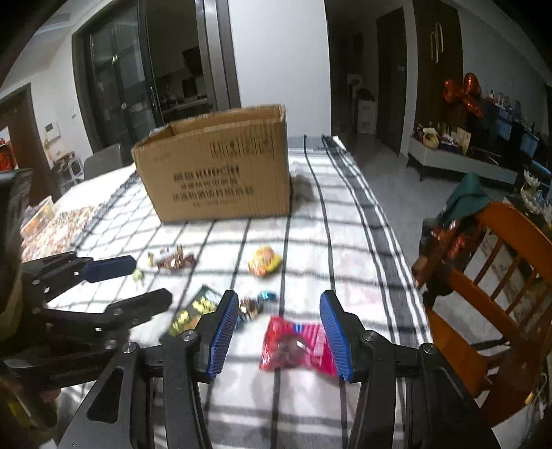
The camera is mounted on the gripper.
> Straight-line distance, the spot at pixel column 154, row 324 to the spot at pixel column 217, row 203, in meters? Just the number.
0.197
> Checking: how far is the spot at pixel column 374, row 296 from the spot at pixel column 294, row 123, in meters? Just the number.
1.365
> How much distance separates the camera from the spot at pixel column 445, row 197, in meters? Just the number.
1.590
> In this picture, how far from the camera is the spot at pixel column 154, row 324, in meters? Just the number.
0.206
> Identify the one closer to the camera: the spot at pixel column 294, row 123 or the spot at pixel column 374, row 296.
spot at pixel column 374, row 296
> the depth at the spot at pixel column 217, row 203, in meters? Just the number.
0.314
